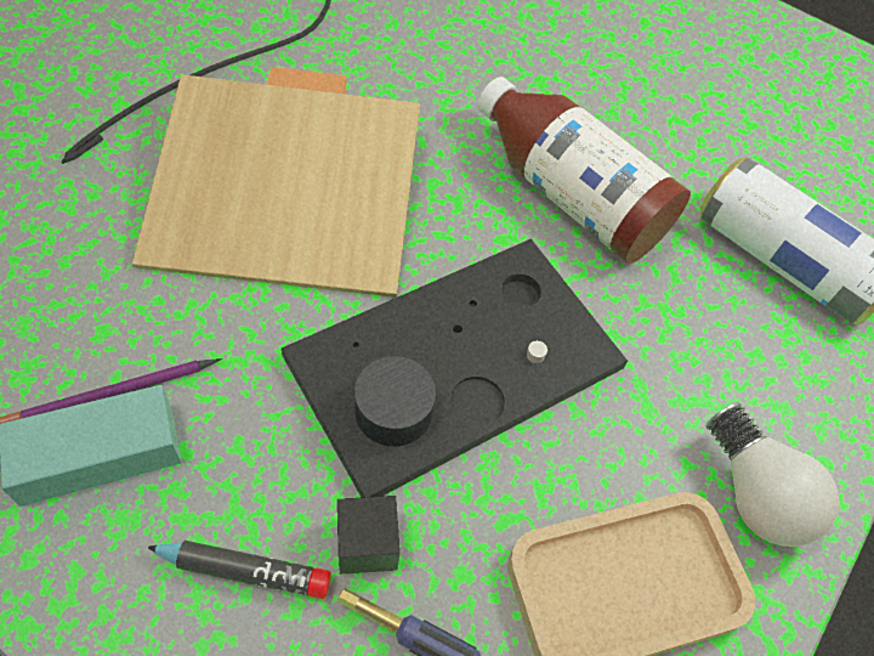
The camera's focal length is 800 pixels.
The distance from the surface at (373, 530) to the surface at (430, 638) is 61 mm.
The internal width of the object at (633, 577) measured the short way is 63 mm.
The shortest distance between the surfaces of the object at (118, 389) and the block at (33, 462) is 11 mm.
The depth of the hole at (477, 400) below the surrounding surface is 4 mm.
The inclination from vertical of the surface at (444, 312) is 90°.
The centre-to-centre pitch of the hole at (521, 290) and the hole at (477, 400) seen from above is 90 mm.
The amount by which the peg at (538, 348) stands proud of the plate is 8 mm.
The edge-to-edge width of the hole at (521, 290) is 27 mm.
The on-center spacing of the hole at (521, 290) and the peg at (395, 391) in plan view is 124 mm.
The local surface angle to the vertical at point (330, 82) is 90°.
